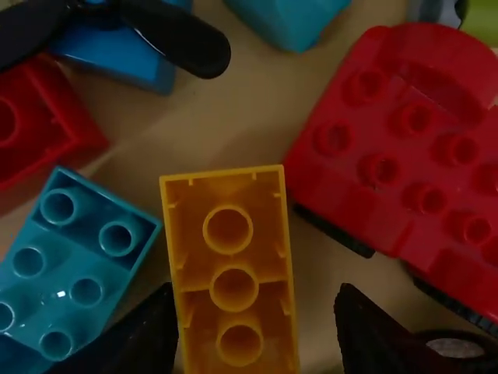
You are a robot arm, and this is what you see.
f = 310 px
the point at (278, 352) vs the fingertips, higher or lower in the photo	lower
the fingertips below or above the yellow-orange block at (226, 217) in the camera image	below
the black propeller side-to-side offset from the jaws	left by 17 mm
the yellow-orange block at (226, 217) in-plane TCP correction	left by 9 mm and up by 28 mm
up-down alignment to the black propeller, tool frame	up by 73 mm
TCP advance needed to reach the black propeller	12 mm
